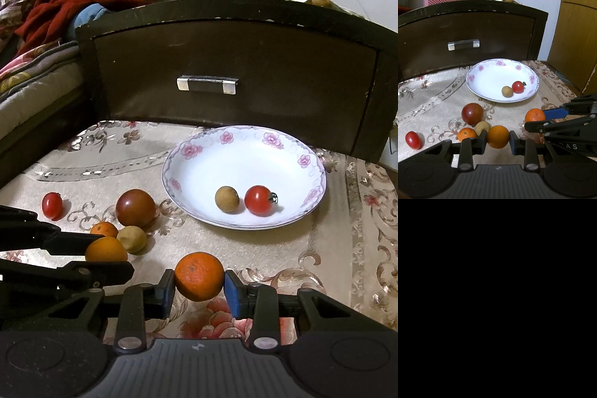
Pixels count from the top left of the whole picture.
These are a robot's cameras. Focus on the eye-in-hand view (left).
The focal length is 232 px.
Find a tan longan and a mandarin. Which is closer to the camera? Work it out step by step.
Tan longan: at (227, 199), depth: about 22.4 cm
Mandarin: at (199, 275), depth: about 13.2 cm
Compare the depths: 13.2 < 22.4
Closer: mandarin
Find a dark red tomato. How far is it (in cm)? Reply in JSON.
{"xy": [136, 207], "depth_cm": 21.9}
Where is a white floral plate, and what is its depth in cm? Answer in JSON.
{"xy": [198, 161], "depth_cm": 29.1}
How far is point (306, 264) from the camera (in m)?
0.194
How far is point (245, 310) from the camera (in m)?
0.095
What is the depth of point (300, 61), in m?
0.223
